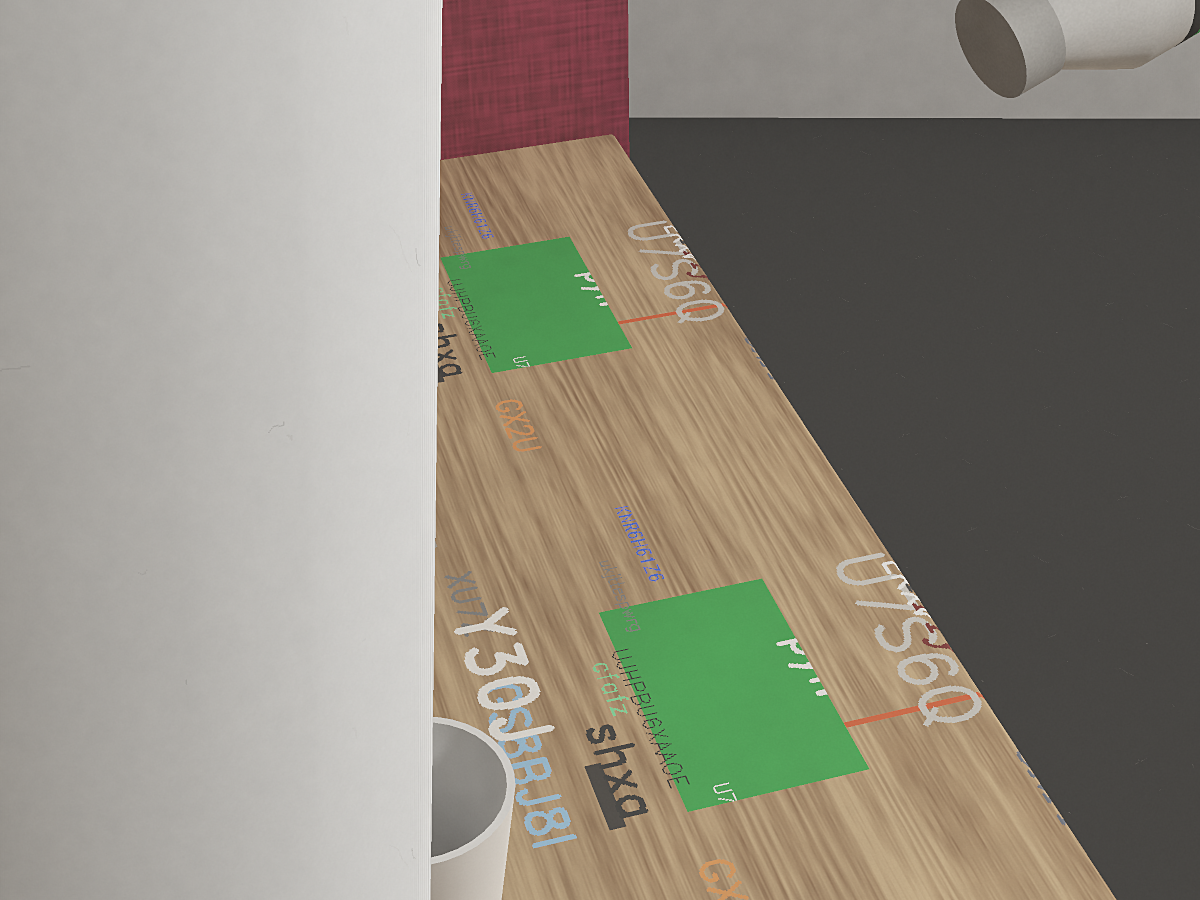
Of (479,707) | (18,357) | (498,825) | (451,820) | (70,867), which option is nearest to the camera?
(18,357)

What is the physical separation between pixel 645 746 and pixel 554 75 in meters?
0.555

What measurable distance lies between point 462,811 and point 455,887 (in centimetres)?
5.8

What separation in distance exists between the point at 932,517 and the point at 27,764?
2299 millimetres

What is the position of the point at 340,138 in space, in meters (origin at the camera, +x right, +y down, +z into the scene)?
(-0.022, -0.026, 0.161)

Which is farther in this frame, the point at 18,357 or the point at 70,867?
the point at 70,867

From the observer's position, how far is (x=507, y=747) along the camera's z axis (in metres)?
0.806

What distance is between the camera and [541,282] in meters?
1.108

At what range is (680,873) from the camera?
75.0 centimetres

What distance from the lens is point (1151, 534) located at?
7.829 feet

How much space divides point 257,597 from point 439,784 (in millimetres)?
552

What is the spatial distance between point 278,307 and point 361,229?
1.2 cm

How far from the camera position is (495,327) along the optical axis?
42.13 inches

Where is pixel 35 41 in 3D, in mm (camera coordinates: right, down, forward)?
(-41, -30, 139)

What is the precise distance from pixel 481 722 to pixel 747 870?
0.138m

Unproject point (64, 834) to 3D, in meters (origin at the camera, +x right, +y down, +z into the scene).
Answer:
(-0.050, 0.036, 0.177)

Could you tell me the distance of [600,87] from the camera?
123.4cm

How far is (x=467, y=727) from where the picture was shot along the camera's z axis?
69.8cm

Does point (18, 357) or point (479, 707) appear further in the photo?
point (479, 707)

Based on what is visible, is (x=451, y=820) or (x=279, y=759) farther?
(x=451, y=820)

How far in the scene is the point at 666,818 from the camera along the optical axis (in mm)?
773

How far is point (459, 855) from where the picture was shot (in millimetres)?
649

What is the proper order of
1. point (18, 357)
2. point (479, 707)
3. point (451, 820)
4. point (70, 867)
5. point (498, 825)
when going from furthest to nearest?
point (479, 707) > point (451, 820) > point (498, 825) > point (70, 867) > point (18, 357)
